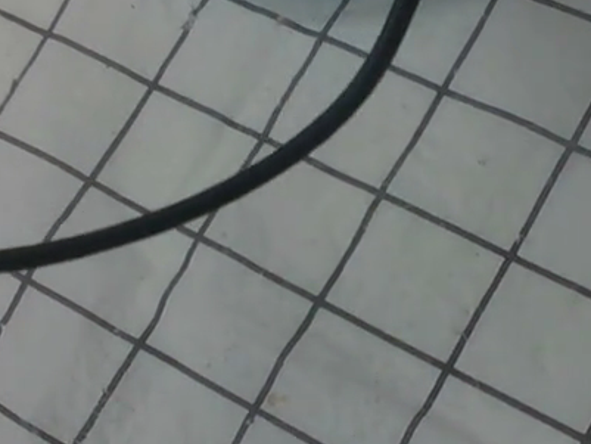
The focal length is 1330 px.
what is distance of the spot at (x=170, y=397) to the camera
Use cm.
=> 42.9
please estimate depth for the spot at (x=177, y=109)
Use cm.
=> 46.7
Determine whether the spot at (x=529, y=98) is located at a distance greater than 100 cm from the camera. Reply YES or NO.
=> NO
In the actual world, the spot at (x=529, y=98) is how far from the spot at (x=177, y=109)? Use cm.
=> 12.2
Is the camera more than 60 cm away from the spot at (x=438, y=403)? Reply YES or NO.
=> NO
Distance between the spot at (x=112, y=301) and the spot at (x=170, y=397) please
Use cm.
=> 4.1
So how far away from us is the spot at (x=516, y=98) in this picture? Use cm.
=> 42.5
